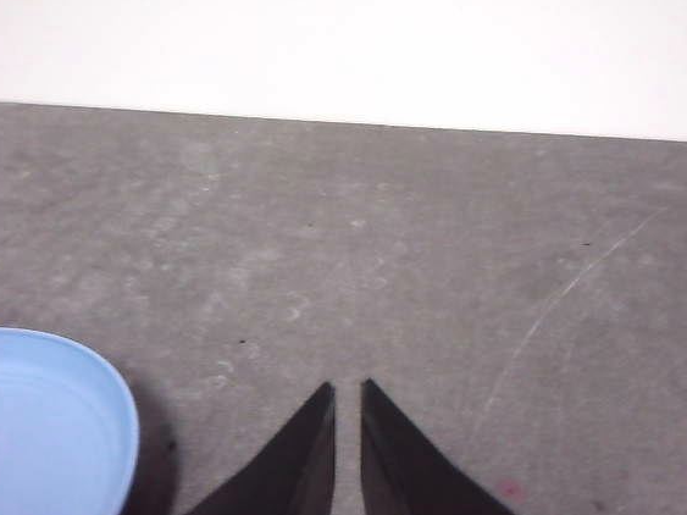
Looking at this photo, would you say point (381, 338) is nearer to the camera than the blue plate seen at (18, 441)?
nope
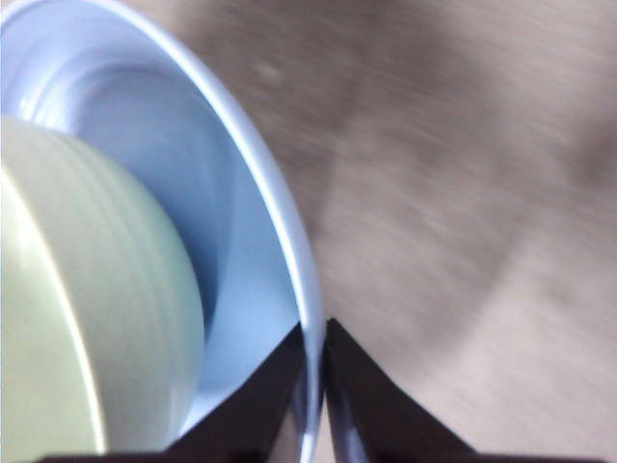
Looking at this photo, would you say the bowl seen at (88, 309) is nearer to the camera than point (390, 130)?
yep
